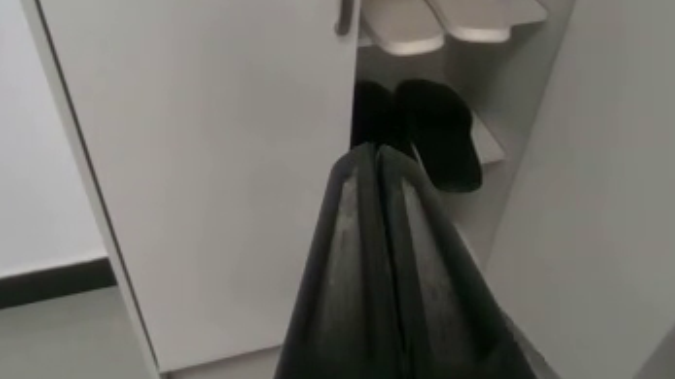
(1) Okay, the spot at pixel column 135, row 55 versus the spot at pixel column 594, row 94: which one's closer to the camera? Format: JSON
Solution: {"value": "spot at pixel column 135, row 55"}
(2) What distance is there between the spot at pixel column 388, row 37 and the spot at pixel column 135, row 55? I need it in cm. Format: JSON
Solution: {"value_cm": 23.8}
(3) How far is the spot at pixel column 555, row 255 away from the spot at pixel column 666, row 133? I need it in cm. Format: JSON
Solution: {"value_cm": 25.8}
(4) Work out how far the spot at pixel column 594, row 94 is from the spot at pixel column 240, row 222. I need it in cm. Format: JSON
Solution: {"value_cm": 39.8}
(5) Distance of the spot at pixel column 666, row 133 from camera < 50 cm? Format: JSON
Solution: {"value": false}
